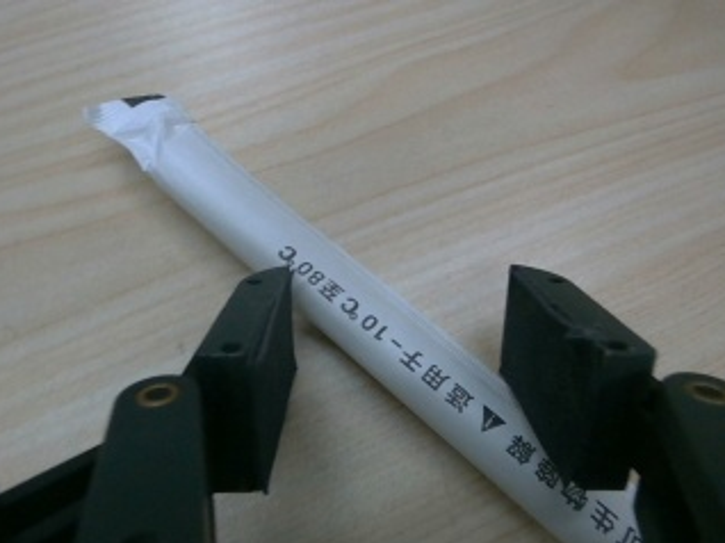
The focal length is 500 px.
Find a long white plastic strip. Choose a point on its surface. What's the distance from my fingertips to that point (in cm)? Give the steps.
Where the fingertips would meet: pixel (404, 307), depth ~ 11.4 cm
Long white plastic strip: pixel (457, 395), depth ~ 8.7 cm
Forward = object depth - fingertip depth = 8.7 - 11.4 = -2.7 cm
Right of the fingertips ~ 0.7 cm
Down from the fingertips ~ 1.4 cm
Distance = sqrt(forward**2 + right**2 + down**2) = sqrt((-2.7)**2 + 0.7**2 + 1.4**2) = 3.1 cm
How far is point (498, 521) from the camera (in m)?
0.099
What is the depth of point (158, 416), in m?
0.060
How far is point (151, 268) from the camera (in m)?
0.121
